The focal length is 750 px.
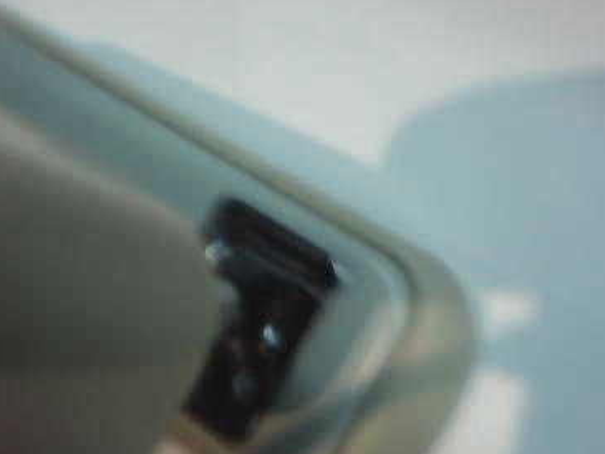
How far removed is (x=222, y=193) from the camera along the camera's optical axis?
0.10 metres

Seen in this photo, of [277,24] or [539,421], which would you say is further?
[277,24]

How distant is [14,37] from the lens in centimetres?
13.2

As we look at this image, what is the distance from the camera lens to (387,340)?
9.0 cm

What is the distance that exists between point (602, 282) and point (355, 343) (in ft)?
0.10

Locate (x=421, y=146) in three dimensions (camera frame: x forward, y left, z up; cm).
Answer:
(10.0, -1.6, 1.0)

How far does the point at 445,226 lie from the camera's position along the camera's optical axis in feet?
0.32

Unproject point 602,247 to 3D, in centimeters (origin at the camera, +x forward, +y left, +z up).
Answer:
(8.8, -3.5, -0.2)

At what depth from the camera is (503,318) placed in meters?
0.09

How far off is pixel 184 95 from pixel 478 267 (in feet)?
0.17

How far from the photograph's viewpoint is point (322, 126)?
0.11 metres

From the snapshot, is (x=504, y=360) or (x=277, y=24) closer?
(x=504, y=360)

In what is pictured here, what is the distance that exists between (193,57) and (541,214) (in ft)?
0.19

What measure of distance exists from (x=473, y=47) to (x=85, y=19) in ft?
0.22

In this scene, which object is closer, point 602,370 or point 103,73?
point 602,370

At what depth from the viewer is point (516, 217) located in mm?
93

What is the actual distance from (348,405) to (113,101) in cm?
6.1

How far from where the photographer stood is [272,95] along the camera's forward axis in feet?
0.37

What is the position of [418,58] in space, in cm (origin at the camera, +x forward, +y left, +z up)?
(10.2, -1.5, 2.2)

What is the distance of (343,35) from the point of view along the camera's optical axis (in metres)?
0.11
